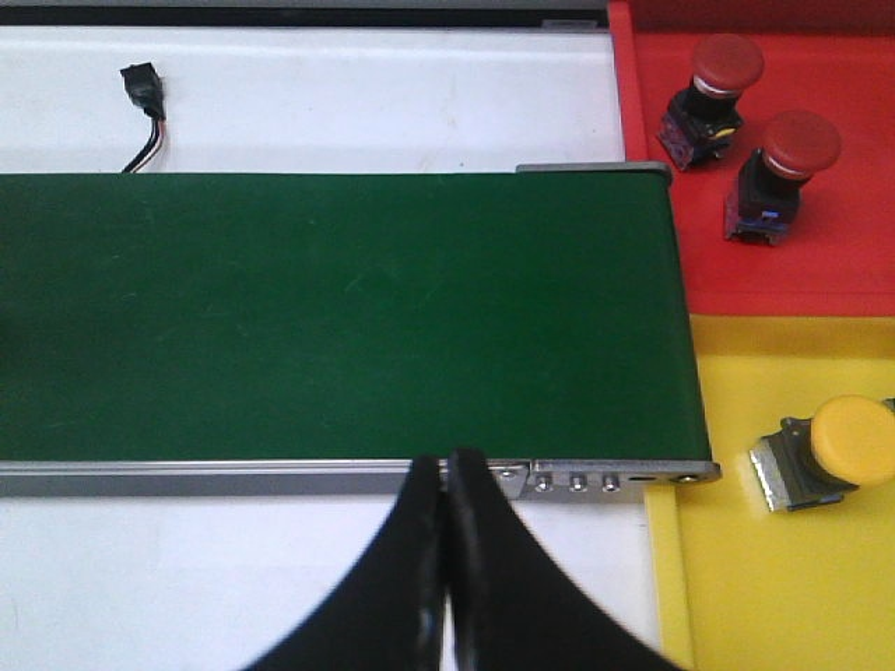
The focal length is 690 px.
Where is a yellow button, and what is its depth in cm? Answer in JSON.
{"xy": [832, 448], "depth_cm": 28.4}
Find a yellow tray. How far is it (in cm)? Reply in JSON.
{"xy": [783, 587], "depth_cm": 33.0}
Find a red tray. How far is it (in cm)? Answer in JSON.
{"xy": [825, 238], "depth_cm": 41.1}
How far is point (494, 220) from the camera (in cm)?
34.4
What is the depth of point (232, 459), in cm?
29.7
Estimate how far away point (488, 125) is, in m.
0.46
